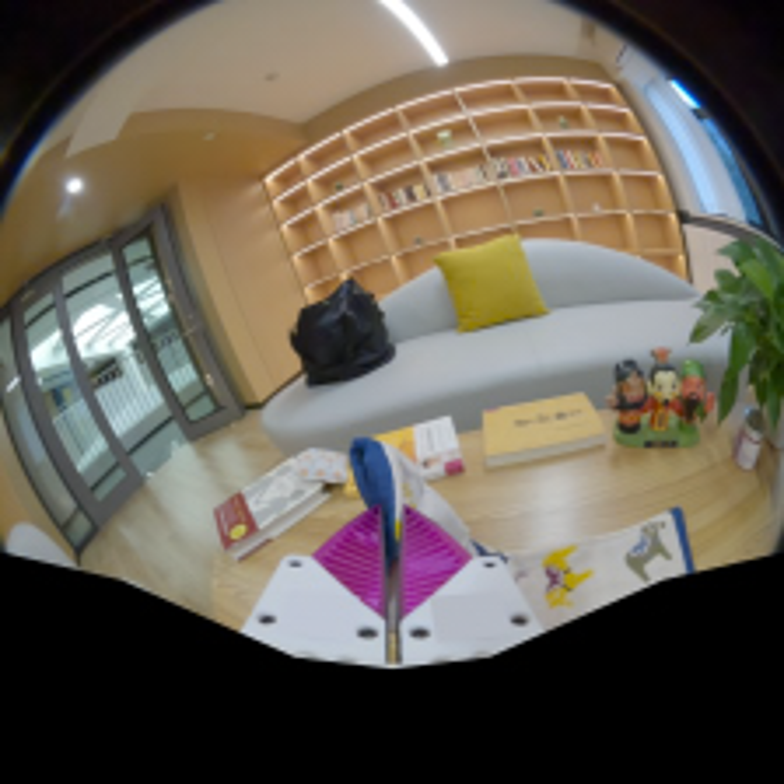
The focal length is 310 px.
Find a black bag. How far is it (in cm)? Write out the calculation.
Location: (344, 337)
Opposite edges: (298, 350), (382, 316)
Apparent size = √((382 - 298)² + (350 - 316)²) = 91 px
Actual size ≈ 34.8 cm
Distance = focal length · actual size / apparent size = 310 · 34.8 / 91 = 118.5 cm
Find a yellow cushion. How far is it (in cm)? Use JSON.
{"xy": [488, 285], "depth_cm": 118.2}
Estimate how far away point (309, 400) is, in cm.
111.3
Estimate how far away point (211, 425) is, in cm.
242.5
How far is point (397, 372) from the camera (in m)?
1.088
